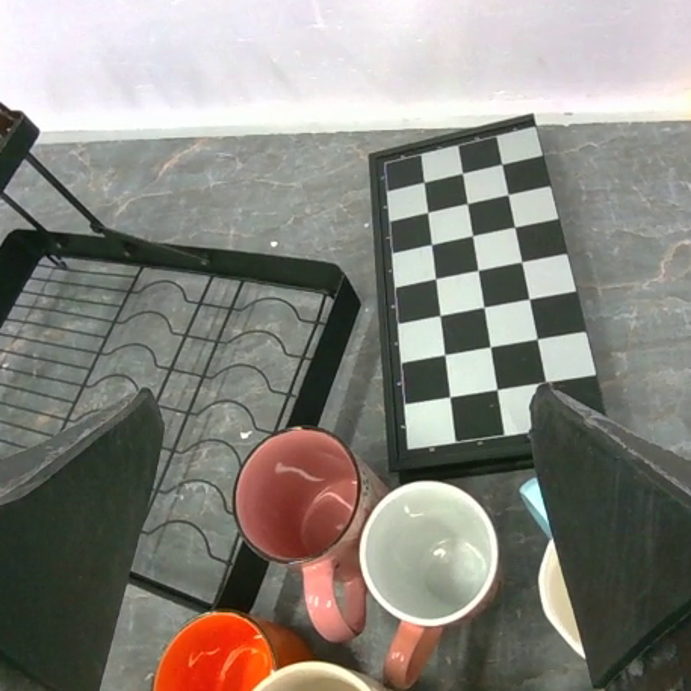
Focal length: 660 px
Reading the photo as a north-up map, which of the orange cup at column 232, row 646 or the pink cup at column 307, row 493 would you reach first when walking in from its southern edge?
The orange cup.
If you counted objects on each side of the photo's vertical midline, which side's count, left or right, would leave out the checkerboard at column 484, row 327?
Left.
